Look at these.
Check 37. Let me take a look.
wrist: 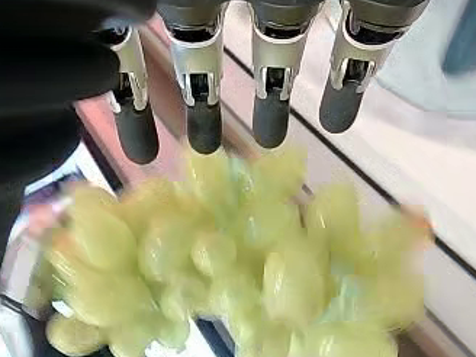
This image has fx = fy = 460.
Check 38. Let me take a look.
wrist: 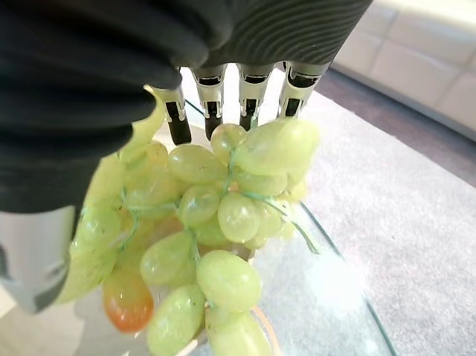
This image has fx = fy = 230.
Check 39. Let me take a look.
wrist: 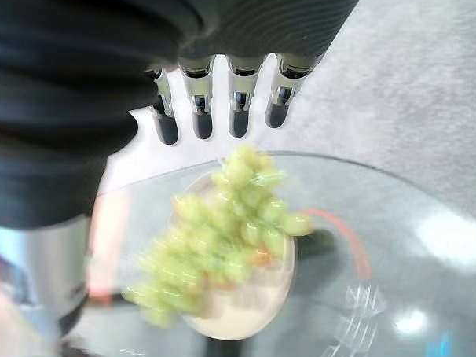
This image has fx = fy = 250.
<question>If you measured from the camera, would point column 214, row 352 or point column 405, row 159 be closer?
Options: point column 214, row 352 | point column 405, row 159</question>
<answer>point column 214, row 352</answer>
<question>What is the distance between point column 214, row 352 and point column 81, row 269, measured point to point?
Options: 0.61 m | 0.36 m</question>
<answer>0.36 m</answer>
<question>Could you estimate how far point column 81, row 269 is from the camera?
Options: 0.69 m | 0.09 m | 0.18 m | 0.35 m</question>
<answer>0.09 m</answer>
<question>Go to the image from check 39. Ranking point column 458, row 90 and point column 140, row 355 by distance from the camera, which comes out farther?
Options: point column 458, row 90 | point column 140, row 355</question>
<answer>point column 458, row 90</answer>
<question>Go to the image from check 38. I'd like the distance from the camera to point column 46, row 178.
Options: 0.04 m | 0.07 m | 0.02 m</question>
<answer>0.07 m</answer>
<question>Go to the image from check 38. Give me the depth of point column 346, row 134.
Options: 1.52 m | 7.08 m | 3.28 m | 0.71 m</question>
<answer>0.71 m</answer>
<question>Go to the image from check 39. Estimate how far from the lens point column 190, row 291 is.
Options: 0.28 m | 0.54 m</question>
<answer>0.28 m</answer>
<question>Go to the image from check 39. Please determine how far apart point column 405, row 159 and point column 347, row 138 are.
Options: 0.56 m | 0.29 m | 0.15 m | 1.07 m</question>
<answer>0.15 m</answer>
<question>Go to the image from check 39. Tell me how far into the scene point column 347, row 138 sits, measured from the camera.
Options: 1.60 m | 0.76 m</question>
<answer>0.76 m</answer>
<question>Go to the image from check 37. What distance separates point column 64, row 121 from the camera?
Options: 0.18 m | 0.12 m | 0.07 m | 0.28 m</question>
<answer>0.07 m</answer>
